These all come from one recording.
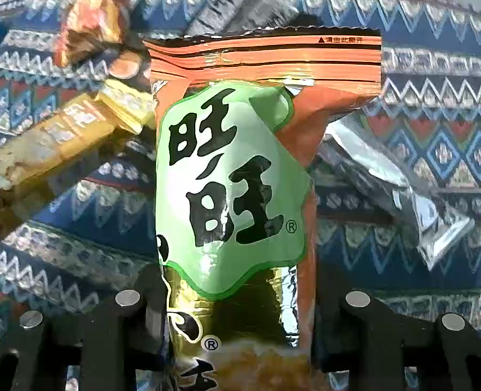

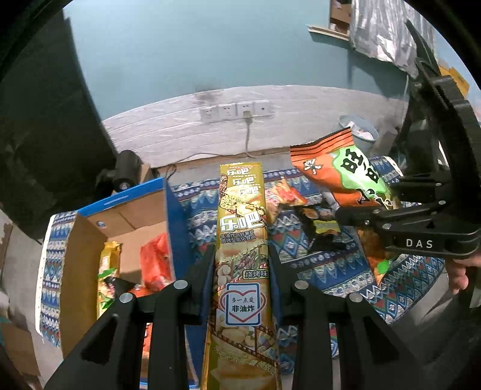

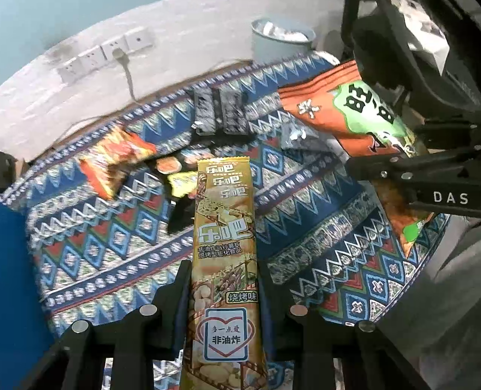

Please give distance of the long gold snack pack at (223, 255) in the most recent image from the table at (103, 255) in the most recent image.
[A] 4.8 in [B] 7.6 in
[B]
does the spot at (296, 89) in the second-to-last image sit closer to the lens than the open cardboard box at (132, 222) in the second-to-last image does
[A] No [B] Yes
[A]
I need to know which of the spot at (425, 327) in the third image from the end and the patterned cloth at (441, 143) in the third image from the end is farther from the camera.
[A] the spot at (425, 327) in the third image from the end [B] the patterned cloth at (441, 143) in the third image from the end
[B]
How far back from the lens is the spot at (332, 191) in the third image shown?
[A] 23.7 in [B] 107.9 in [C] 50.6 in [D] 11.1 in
[D]
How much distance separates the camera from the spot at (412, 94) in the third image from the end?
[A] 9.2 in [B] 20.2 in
[A]
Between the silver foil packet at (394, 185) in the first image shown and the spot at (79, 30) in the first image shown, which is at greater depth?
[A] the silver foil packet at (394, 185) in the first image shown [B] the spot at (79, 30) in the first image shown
[B]
